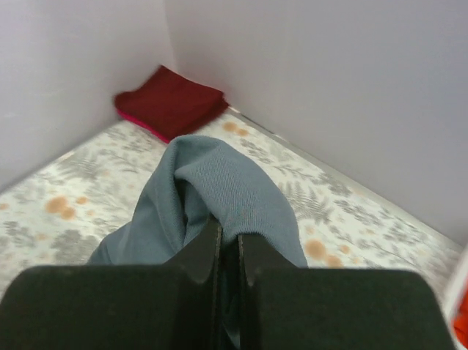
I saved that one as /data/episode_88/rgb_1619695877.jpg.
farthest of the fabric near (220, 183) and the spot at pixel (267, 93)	The spot at pixel (267, 93)
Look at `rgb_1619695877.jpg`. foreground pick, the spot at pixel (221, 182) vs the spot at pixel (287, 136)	The spot at pixel (221, 182)
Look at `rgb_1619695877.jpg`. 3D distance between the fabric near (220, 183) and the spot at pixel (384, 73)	46.9 centimetres
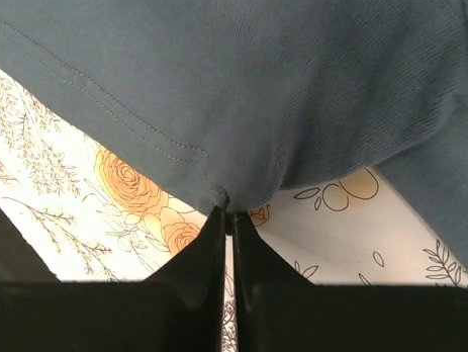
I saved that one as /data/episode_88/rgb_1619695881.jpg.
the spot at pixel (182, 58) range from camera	13.4 centimetres
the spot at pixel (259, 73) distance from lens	12.0 centimetres
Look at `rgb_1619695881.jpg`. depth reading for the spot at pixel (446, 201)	10.7 centimetres
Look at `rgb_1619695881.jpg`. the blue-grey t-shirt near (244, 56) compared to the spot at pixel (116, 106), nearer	The blue-grey t-shirt near (244, 56)
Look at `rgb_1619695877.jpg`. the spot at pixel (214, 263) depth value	8.1 centimetres
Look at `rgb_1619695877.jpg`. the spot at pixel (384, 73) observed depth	48.1 centimetres
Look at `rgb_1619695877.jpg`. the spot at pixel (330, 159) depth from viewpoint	68.6 centimetres
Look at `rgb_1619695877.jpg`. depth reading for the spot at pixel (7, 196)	64.9 centimetres
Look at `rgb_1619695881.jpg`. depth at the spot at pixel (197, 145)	14.6 centimetres
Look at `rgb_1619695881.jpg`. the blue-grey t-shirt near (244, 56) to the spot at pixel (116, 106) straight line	6.3 centimetres
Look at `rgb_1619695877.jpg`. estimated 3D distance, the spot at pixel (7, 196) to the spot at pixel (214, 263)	76.4 centimetres
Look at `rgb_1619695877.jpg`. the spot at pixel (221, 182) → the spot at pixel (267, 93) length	60.9 centimetres
